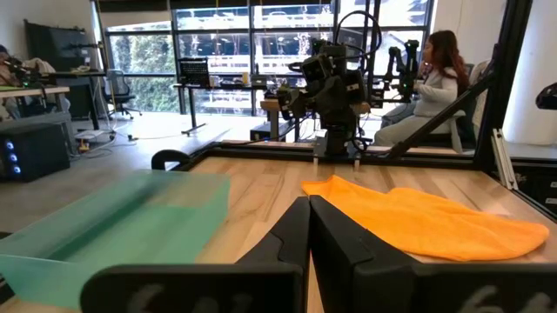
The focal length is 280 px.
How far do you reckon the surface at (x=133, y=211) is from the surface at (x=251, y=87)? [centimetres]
Roughly 352.3 cm.

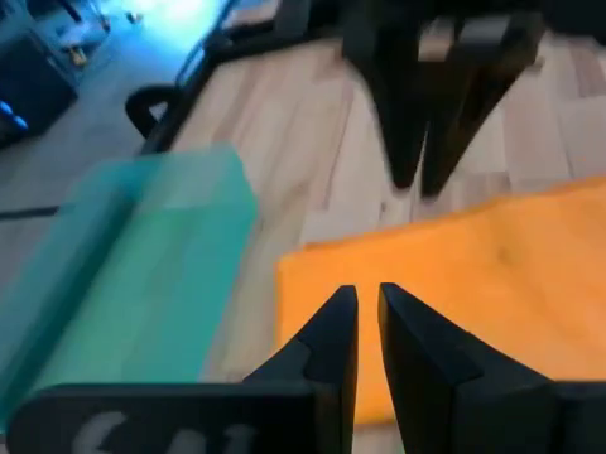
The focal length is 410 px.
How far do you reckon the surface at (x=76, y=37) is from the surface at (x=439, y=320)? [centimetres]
Roughly 439.0 cm.

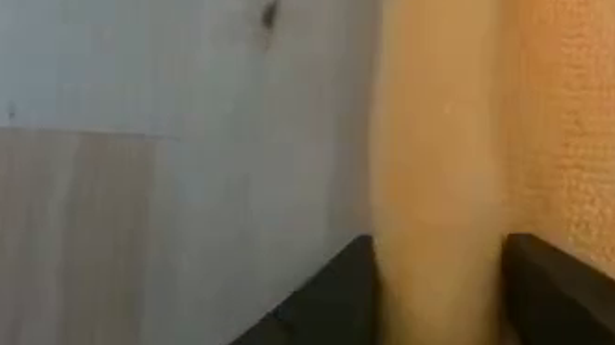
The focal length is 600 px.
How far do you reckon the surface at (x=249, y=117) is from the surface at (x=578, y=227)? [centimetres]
Roughly 6.5 cm.

